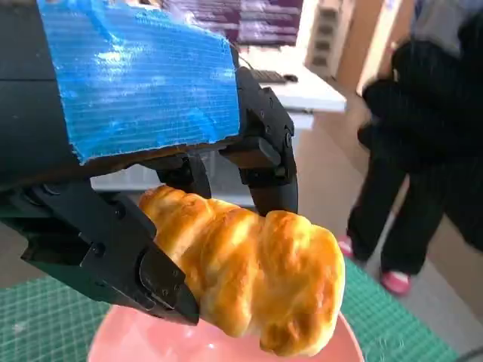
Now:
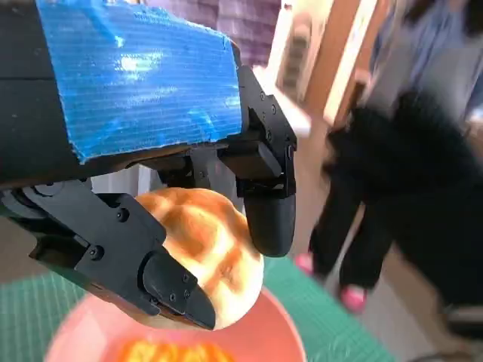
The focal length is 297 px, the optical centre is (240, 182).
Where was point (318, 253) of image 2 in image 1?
[357, 236]
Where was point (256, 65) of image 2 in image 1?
[284, 44]
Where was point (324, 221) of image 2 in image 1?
[363, 203]
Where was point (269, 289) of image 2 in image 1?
hidden
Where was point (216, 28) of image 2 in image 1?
[240, 6]
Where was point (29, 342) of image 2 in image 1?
[72, 333]
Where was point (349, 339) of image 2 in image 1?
[400, 333]
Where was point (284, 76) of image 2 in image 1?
[313, 55]
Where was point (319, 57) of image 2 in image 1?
[351, 30]
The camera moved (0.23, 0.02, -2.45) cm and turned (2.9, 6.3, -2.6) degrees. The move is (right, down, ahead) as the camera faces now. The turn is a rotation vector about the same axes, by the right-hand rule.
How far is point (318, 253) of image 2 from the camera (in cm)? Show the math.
Match in image 1: (357, 236)
Lens distortion: small
With the camera's turn undone = (357, 236) rotated by (-2.9, -6.3, 2.6) degrees = (319, 254)
Parallax in x = 319 − 318 = 1 px, too small to triangulate
Depth by eye ≈ 140.7 cm
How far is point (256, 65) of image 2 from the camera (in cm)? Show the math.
Match in image 1: (284, 44)
Lens distortion: small
With the camera's turn undone = (284, 44) rotated by (-2.9, -6.3, 2.6) degrees = (256, 65)
Parallax in x = 256 − 256 = 0 px, too small to triangulate
Depth by eye ≈ 127.3 cm
